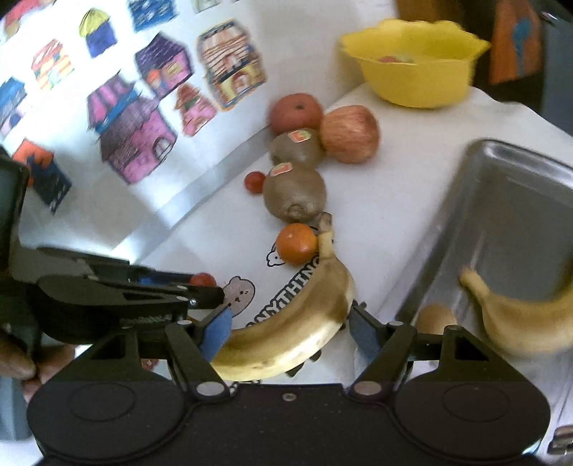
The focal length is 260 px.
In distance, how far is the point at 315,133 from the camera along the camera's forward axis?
0.907 feet

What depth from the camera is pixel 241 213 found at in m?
0.284

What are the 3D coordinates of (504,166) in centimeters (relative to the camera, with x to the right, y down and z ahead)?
(23.8, -8.9, 21.4)

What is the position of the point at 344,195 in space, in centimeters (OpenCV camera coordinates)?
(5.5, -5.1, 25.7)

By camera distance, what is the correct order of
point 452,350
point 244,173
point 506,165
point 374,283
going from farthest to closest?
point 244,173 > point 506,165 > point 374,283 > point 452,350

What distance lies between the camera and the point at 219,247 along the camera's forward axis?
0.262 m

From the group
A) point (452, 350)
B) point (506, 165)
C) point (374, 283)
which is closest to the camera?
point (452, 350)

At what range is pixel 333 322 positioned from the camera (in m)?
0.135

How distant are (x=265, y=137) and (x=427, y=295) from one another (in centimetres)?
28.1

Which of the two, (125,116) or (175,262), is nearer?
(125,116)

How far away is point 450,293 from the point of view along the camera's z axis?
0.546ft

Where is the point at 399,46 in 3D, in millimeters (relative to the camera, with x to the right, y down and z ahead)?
(192, -350, 338)

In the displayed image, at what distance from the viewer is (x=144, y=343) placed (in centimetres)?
7.7

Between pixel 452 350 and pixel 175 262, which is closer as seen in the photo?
pixel 452 350

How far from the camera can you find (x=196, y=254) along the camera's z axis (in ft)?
0.871

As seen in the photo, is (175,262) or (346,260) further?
(175,262)

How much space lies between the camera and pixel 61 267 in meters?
0.125

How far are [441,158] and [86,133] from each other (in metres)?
0.370

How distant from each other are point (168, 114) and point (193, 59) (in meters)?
0.070

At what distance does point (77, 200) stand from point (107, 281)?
152mm

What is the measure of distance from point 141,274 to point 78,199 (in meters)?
0.119

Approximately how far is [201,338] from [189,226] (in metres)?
0.222

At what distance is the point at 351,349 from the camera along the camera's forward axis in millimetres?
167
